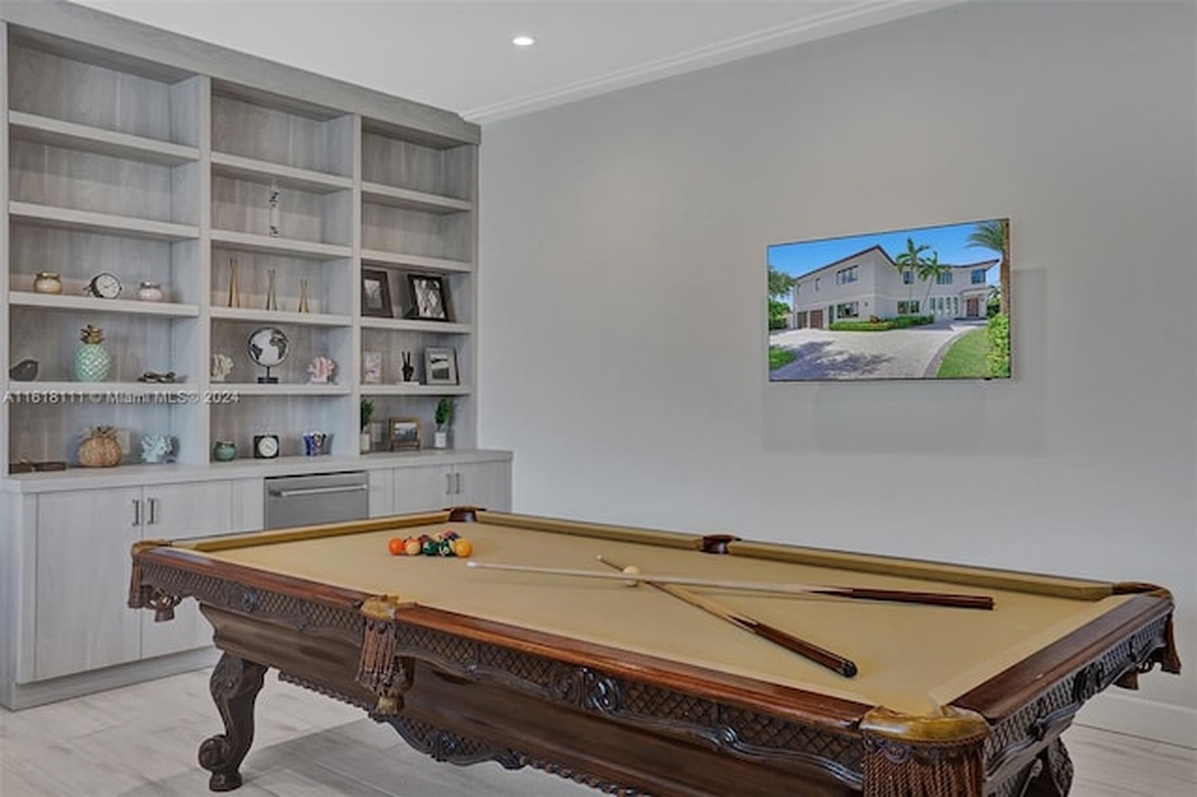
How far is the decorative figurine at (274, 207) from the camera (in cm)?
498.4
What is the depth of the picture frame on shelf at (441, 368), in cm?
569.5
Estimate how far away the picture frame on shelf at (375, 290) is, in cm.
541.8
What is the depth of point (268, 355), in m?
4.89
